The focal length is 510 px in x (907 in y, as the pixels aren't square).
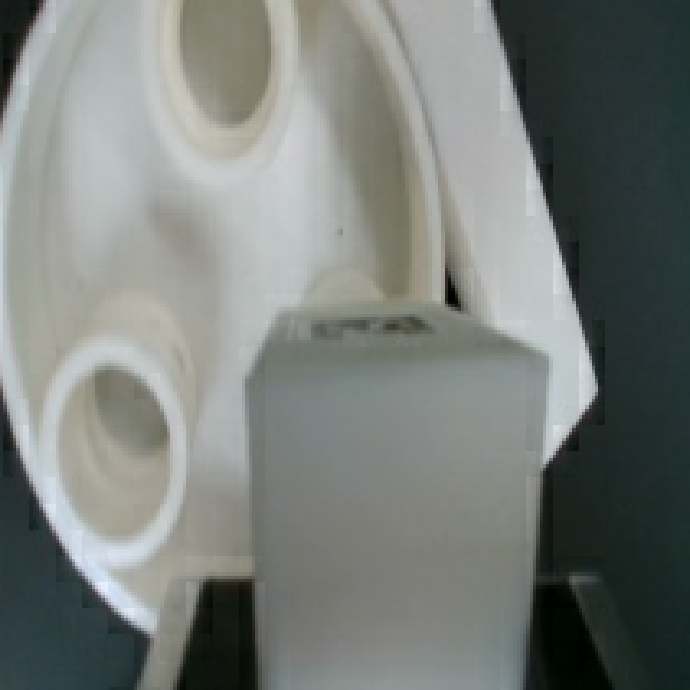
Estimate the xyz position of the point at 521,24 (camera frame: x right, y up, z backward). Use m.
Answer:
(0.054, 0.055, -0.157)

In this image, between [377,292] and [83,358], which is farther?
[377,292]

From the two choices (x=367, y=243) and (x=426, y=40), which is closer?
(x=426, y=40)

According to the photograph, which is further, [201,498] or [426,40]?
[201,498]

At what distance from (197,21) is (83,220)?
1.61 inches

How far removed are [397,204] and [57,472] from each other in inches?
3.62

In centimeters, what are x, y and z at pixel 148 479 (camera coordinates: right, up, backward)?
(-5.4, -2.1, -14.4)

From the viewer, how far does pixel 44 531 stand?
0.502 feet

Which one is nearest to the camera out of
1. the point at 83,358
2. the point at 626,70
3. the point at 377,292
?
the point at 83,358

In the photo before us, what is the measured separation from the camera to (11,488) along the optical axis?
150mm

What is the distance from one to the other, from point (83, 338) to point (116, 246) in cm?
1.8

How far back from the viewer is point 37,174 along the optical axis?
0.411 ft

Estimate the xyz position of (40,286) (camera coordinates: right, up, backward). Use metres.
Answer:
(-0.075, 0.008, -0.129)

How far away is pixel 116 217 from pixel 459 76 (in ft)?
0.29

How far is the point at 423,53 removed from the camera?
0.403 feet

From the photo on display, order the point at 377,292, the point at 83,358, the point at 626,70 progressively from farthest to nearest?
the point at 626,70, the point at 377,292, the point at 83,358

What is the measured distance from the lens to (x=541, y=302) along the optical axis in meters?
0.14

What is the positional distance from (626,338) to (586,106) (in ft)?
0.16

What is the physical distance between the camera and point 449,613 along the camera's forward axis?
70mm

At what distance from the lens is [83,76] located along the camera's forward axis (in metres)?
0.13

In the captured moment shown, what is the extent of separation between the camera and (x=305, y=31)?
13.2 centimetres

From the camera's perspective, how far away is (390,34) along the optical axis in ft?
0.39

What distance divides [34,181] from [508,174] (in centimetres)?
11.6
